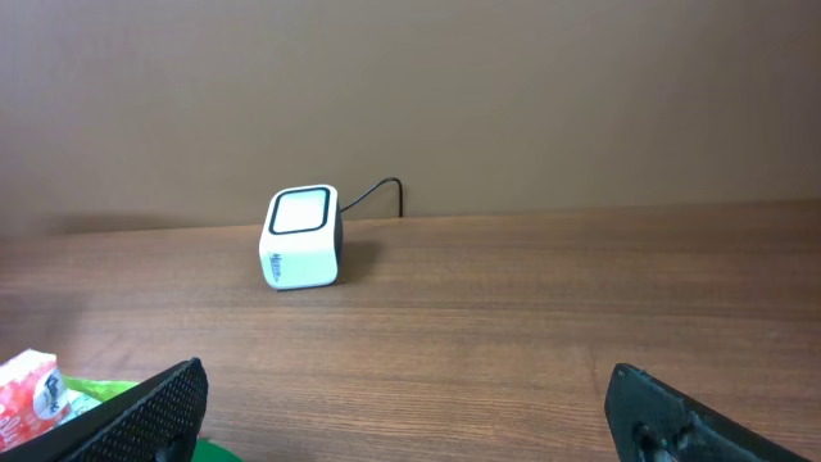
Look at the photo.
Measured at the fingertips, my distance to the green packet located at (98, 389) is 36 centimeters.
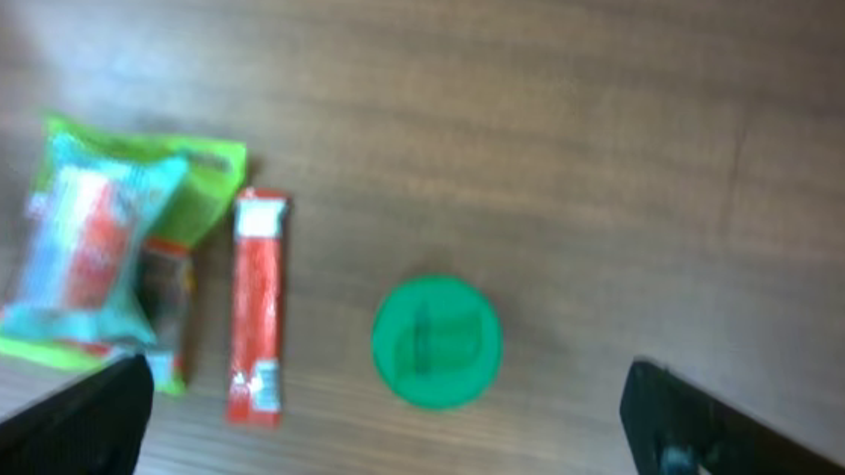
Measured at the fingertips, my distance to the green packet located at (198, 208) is 27 centimeters.
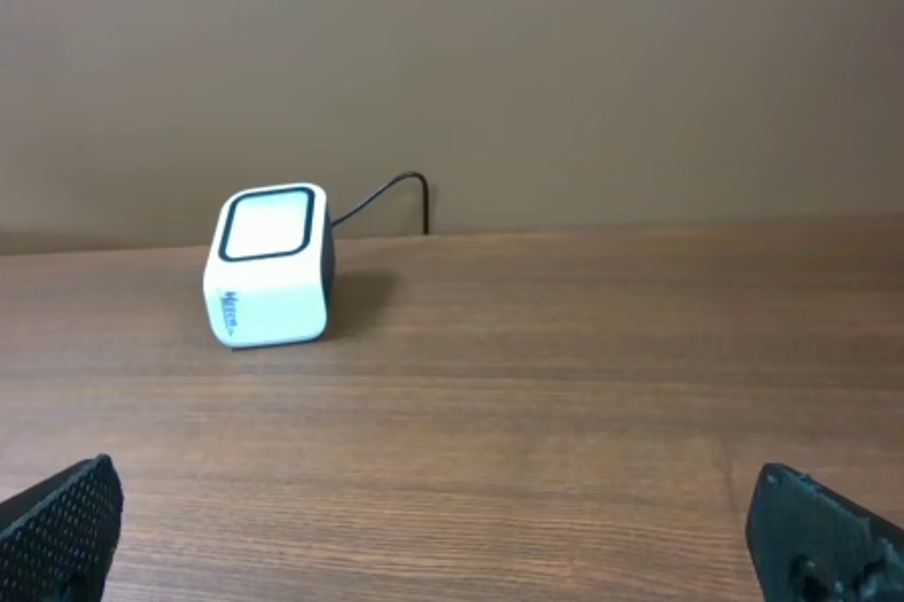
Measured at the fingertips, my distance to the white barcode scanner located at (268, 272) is 40 centimeters.
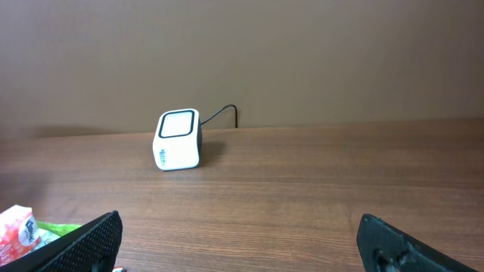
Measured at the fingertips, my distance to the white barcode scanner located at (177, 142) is 40 centimeters.
